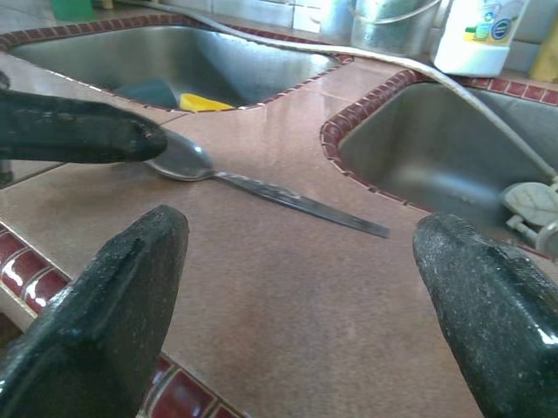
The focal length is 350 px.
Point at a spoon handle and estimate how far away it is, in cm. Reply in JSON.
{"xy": [274, 193], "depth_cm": 20.7}
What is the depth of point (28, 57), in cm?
49.7
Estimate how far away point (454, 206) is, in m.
0.478
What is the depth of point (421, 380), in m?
0.122
